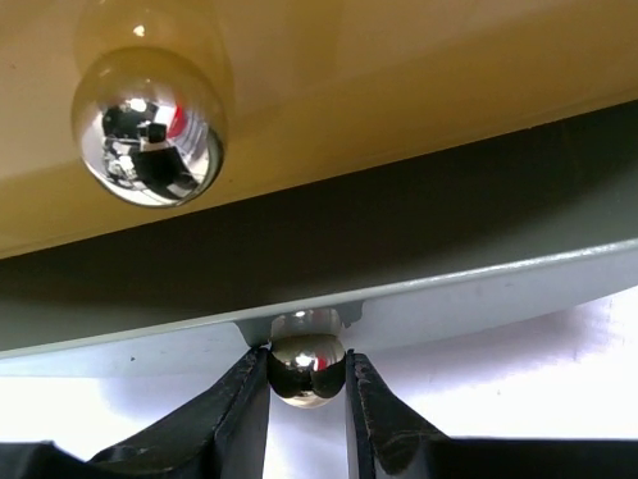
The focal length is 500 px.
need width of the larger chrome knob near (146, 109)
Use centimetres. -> Close to 2.1 centimetres.
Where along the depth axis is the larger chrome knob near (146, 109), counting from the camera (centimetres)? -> Somewhere near 7.2 centimetres.
